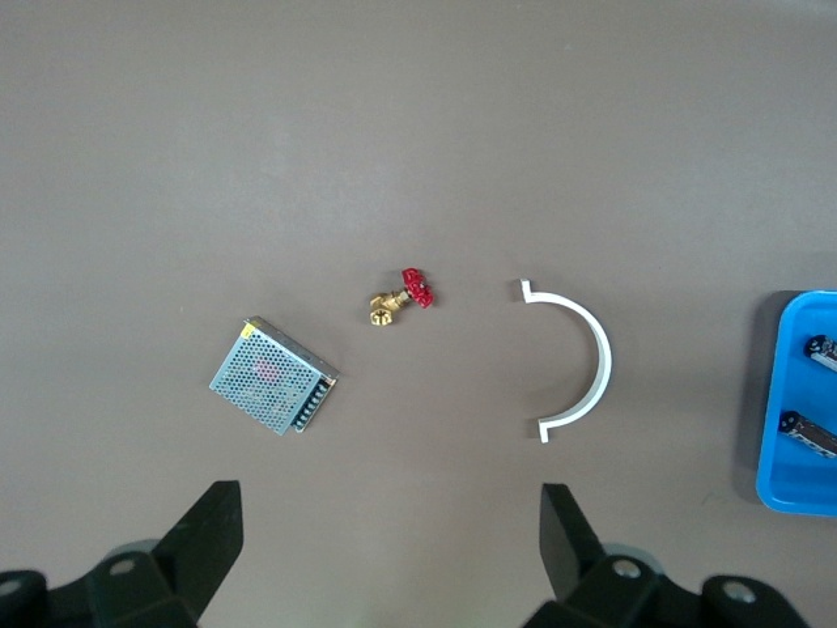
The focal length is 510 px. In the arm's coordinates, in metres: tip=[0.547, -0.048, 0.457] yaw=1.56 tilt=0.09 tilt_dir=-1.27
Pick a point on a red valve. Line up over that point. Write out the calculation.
Red valve: at (416, 287)
Going straight down, the gripper lands at: (445, 326)
Error right in the image: about -0.031 m
Error up in the image: about 0.052 m
Image right, in the arm's axes = (cos(yaw), sin(yaw)) = (cos(1.56), sin(1.56)) = (0.011, 1.000)
Image up, in the arm's axes = (-sin(yaw), cos(yaw)) = (-1.000, 0.011)
Move = error right * image right + error up * image up = -0.031 * (0.011, 1.000) + 0.052 * (-1.000, 0.011) = (-0.052, -0.030) m
Target = tip + move = (0.547, -0.048) + (-0.052, -0.030) = (0.495, -0.078) m
Distance to move = sqrt((-0.052)^2 + (-0.030)^2) = 0.060 m
Lined up to begin with (within 0.02 m)? 0.060 >= 0.02, so no
